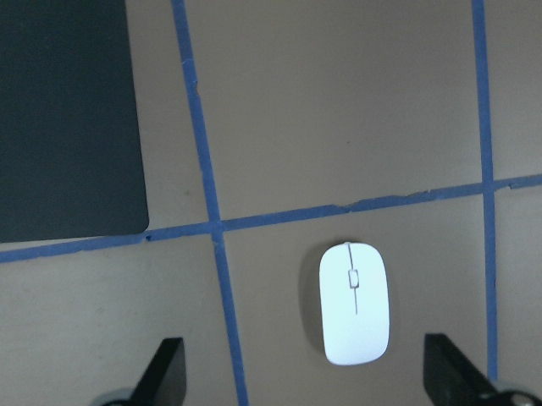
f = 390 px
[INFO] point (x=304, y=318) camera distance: 14.0 inches
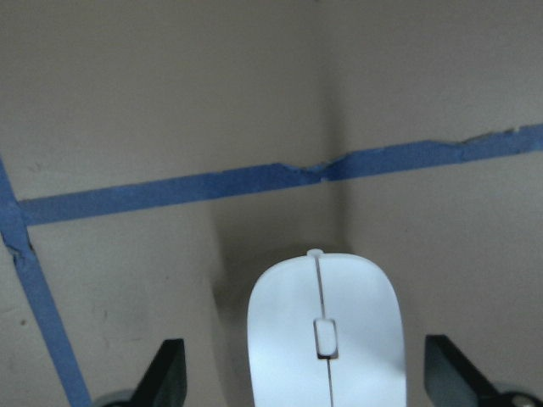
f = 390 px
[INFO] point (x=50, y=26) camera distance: 4.9 inches
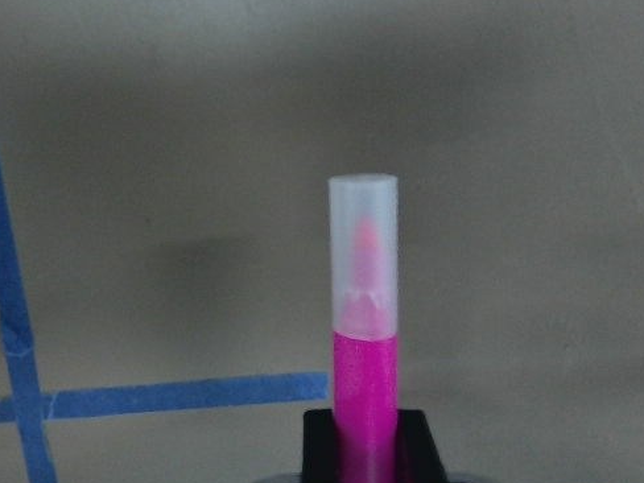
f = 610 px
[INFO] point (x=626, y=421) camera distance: 8.0 inches
